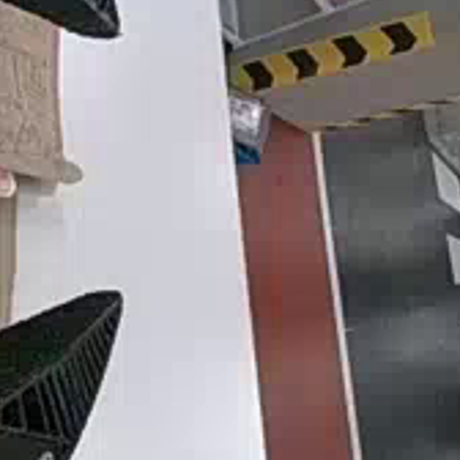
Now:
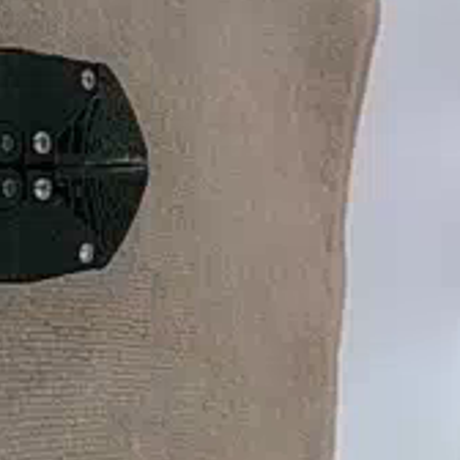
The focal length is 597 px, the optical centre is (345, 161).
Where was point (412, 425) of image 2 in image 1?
out of view
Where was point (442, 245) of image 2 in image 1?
[179, 436]
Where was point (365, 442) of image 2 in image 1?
out of view
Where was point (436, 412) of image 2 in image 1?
out of view
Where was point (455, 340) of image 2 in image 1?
out of view
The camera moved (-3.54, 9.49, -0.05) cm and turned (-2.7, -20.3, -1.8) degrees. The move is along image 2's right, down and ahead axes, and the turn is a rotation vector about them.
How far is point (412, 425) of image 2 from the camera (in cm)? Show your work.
In image 1: out of view, so can't triangulate
Depth by eye: about 32.7 cm
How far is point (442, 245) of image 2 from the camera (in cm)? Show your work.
In image 1: (179, 436)
Lens distortion: small
Corrected for the turn = (179, 436) rotated by (2.7, 20.3, 1.8) degrees = (388, 392)
Parallax in y = 392 - 245 = 147 px
Pixels from centre = 392 - 161 = 231 px
Depth = (focal length * move down - pixels from centre * move ahead) / parallax = (597 * 9.49 - 231 * (-0.05)) / 147 = (5665.53 - (-11.55)) / 147 = 5677.08 / 147 = 38.6 cm
